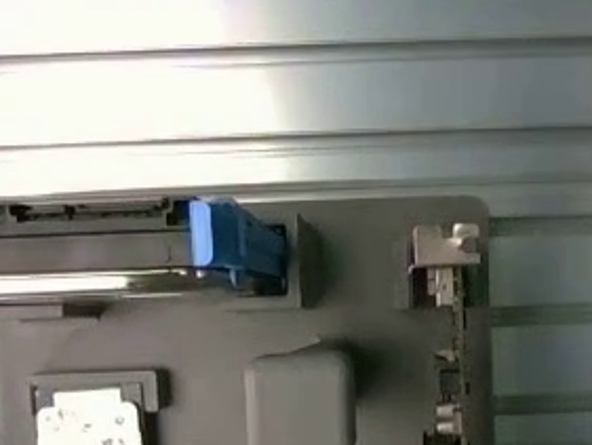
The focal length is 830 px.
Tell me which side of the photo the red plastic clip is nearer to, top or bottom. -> The clip is blue; nearer the top.
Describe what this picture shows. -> A dark grey board or tray holding metal parts and a blue plastic piece lies on a ridged silvery metal surface.
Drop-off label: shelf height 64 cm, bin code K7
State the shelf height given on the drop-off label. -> The shelf height on the label is 64 cm.
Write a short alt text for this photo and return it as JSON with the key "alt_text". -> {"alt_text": "Grey fixture with metal parts and a blue plastic piece on a ridged metal surface"}
I'd like to know the distance between the surface at <319, 378> and the surface at <468, 289>. [cm] -> 12.4 centimeters
